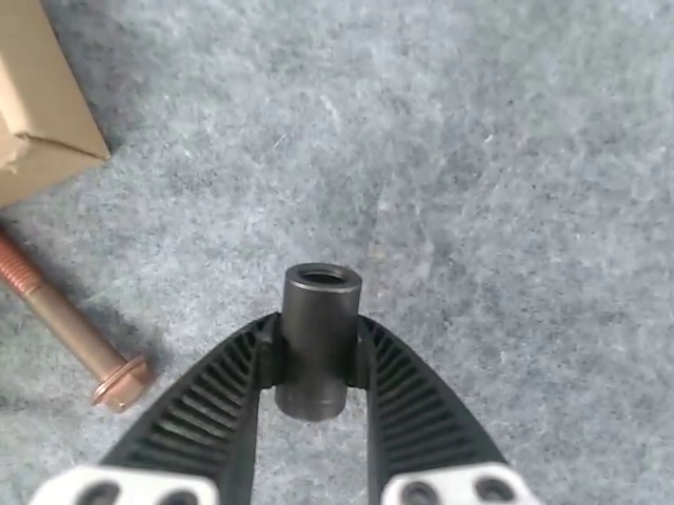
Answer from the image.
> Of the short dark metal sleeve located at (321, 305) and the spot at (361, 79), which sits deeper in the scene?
the spot at (361, 79)
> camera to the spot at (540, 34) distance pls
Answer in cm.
~14.2 cm
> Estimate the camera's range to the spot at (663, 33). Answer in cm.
~14.1 cm
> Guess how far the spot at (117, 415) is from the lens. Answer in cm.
~16.2 cm
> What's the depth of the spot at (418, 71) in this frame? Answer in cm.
~14.5 cm
